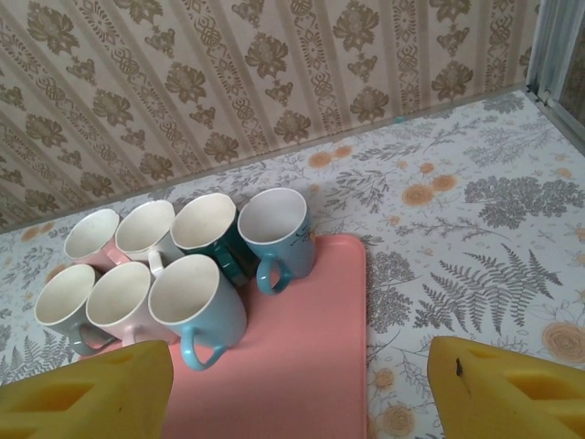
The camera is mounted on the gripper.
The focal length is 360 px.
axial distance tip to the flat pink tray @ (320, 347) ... 23 cm
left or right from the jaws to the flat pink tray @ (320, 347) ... right
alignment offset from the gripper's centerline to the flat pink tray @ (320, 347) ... 3 cm right, 23 cm down
